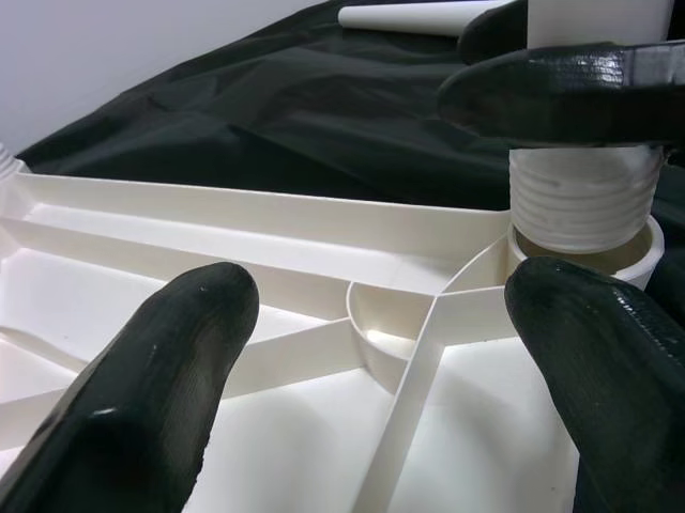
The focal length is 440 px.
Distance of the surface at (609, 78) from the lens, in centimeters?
9.2 centimeters
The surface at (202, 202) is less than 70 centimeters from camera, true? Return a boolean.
true
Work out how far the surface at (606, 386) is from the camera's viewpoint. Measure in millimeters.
67 millimeters
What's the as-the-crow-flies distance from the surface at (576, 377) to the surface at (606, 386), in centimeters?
0.7 centimeters
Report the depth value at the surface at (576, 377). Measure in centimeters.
7.4 centimeters
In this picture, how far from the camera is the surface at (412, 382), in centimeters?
15.4 centimeters
